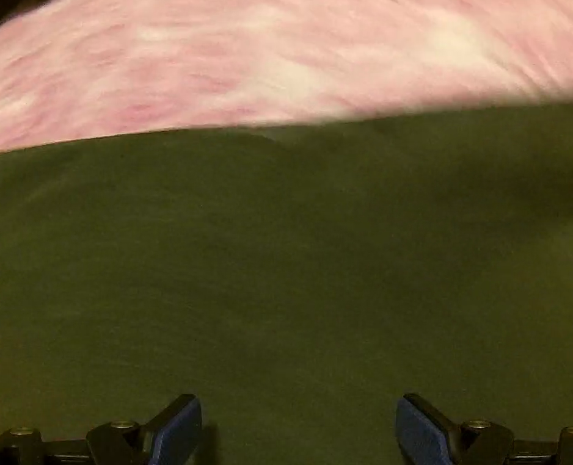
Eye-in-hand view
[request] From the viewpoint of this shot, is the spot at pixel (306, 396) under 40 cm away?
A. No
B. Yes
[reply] B
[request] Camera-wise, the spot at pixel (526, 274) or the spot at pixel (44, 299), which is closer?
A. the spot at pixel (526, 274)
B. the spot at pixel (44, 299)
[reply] A
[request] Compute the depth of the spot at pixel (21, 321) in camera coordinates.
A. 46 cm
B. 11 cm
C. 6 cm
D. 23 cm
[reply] D
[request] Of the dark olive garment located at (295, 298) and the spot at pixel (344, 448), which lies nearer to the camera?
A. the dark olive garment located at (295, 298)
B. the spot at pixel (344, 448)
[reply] B
